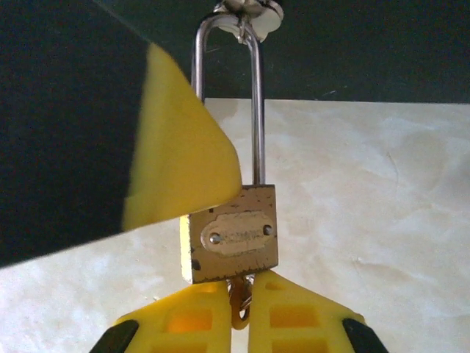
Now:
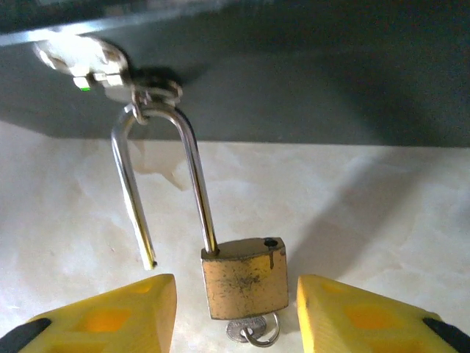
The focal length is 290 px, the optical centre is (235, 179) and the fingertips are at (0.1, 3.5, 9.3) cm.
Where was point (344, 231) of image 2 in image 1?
[378, 176]
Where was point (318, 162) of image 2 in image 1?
[356, 119]
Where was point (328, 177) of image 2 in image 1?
[365, 132]
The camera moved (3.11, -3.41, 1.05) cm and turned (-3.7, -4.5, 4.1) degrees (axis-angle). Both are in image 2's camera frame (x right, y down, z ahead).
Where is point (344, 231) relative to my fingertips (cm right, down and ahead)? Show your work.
In image 1: (378, 176)
Lens distortion: small
Without the rotation = (378, 176) rotated by (3.7, 4.5, -4.1) degrees = (407, 145)
Shift in y = 145 - 231 = -86 px
Pixels from centre = 145 - 179 = -34 px
Depth = (focal length × move down - pixels from centre × move ahead) / shift = (290 × (-3.41) - (-34) × 1.05) / (-86) = (-988.9 - (-35.7)) / (-86) = -953.2 / (-86) = 11.1 cm
Right of the camera = (x - centre x) × depth / focal length = (344 - 235) × 11.1 / 290 = 4.2 cm
Down from the camera = (y - centre y) × depth / focal length = (231 - 179) × 11.1 / 290 = 2.0 cm
Offset = (right, down, depth) - fingertips = (4.2, 2.0, 11.1) - (0.1, 3.5, 9.3) = (4.1, -1.5, 1.8) cm
Between the fingers? no
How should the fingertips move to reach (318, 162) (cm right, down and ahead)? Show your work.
In image 1: (356, 119)
Lens distortion: small
Without the rotation = (356, 119) rotated by (3.7, 4.5, -4.1) degrees = (380, 87)
Shift in y = 87 - 162 = -75 px
Pixels from centre = 87 - 179 = -92 px
Depth = (focal length × move down - pixels from centre × move ahead) / shift = (290 × (-3.41) - (-92) × 1.05) / (-75) = (-988.9 - (-96.6)) / (-75) = -892.3 / (-75) = 11.9 cm
Right of the camera = (x - centre x) × depth / focal length = (318 - 235) × 11.9 / 290 = 3.4 cm
Down from the camera = (y - centre y) × depth / focal length = (162 - 179) × 11.9 / 290 = -0.7 cm
Offset = (right, down, depth) - fingertips = (3.4, -0.7, 11.9) - (0.1, 3.5, 9.3) = (3.3, -4.2, 2.6) cm
Between the fingers? no
